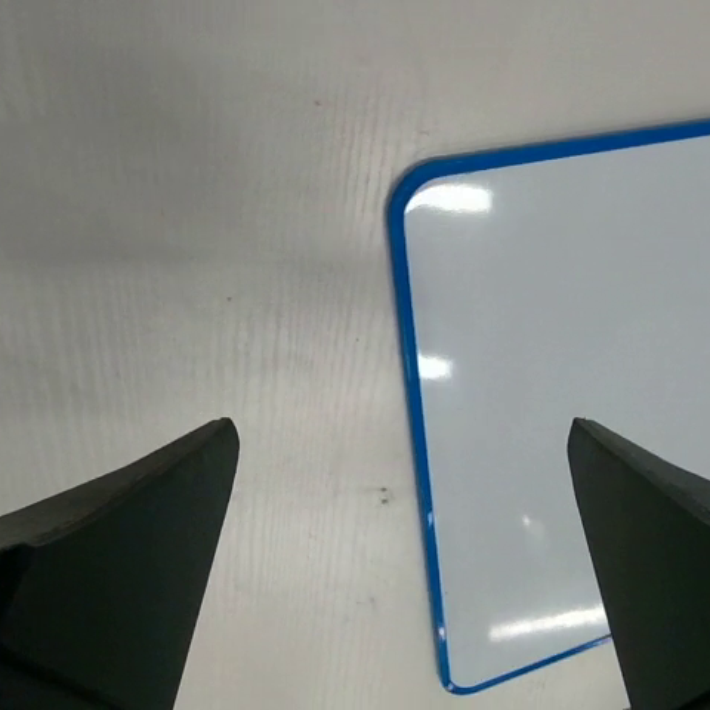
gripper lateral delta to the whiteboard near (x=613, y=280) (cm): 8.9 right
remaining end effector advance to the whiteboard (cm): 10.4
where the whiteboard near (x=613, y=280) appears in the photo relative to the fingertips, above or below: above
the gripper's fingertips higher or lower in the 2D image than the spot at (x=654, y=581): higher
